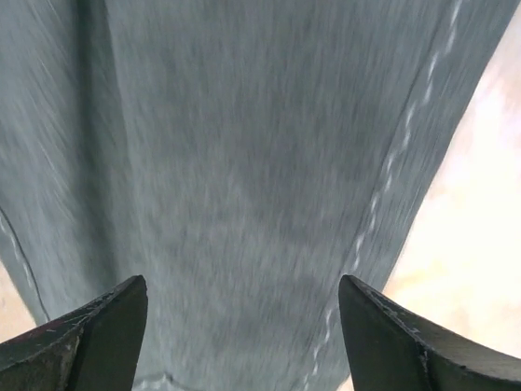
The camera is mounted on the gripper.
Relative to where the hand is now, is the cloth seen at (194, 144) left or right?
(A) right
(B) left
B
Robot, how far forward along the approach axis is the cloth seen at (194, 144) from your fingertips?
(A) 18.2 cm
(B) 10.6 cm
B
